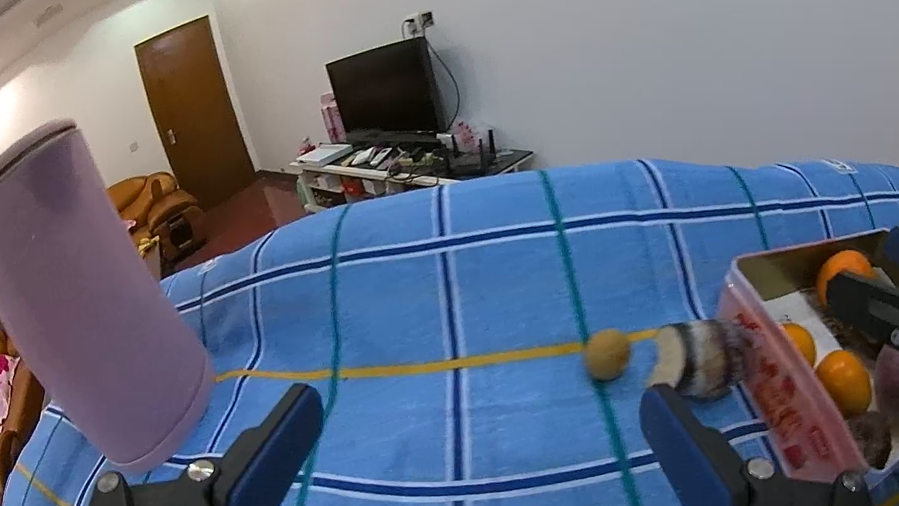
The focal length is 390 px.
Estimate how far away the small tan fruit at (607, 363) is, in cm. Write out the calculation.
Real span ~ 2.8 cm
Opposite edges: (607, 329), (607, 382)
Apparent span = 382 - 329 = 53 px
Depth = focal length * real span / apparent span = 390 * 2.8 / 53 = 20.6 cm
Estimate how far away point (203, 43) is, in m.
2.706
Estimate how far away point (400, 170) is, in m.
1.546
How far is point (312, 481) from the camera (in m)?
0.166
